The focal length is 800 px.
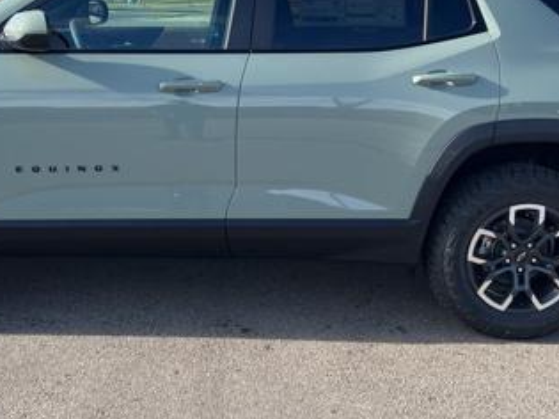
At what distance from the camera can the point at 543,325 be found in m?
3.80

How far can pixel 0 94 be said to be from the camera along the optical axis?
10.8 ft

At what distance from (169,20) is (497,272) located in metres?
1.87

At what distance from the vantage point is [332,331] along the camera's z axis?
3813 millimetres

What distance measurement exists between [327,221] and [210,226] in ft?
1.70

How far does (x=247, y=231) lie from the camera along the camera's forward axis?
3559 mm

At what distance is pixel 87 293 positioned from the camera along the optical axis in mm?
4066

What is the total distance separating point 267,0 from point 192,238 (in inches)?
43.4

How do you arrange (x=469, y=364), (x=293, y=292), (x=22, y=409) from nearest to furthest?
1. (x=22, y=409)
2. (x=469, y=364)
3. (x=293, y=292)

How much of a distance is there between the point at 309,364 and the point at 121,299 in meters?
1.08

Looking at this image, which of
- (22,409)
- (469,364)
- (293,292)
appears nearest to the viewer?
(22,409)

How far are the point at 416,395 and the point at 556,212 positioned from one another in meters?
1.08

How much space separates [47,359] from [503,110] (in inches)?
87.5

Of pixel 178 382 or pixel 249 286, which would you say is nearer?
pixel 178 382

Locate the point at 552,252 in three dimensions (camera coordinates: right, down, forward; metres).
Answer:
(1.23, 0.19, 3.78)

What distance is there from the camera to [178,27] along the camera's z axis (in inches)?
139

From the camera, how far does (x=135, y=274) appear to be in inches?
171

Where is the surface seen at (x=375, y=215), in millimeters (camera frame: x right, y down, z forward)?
(418, 24, 3606)

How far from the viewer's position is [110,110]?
333 cm

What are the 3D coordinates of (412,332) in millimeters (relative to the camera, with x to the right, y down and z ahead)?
(611, 567, 3853)

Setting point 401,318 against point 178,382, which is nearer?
point 178,382

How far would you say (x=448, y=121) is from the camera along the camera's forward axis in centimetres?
350
